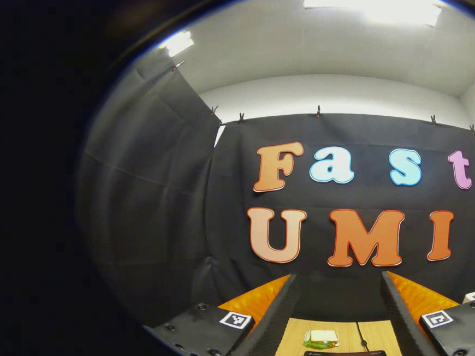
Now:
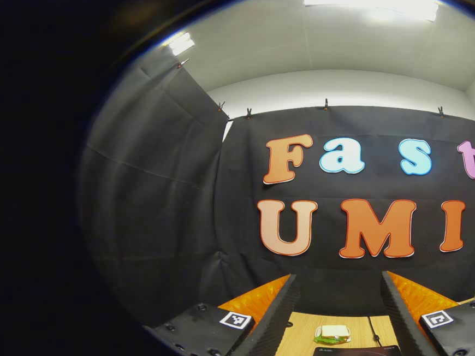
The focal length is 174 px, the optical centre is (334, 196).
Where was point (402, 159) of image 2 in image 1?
[392, 169]
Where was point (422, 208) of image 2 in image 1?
[411, 218]
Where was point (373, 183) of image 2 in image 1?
[362, 193]
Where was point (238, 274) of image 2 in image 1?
[229, 279]
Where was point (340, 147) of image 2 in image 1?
[330, 156]
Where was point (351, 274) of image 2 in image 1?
[339, 282]
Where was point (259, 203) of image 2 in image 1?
[249, 211]
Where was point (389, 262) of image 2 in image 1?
[376, 270]
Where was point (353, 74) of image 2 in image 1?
[348, 80]
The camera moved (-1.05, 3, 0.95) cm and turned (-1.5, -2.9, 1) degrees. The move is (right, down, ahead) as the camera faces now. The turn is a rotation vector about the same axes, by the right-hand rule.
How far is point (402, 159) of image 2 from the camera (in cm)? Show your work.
In image 1: (392, 169)
Lens distortion: too large to triangulate
Depth ≈ 83.2 cm
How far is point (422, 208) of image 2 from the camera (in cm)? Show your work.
In image 1: (411, 218)
Lens distortion: too large to triangulate
Depth ≈ 77.9 cm
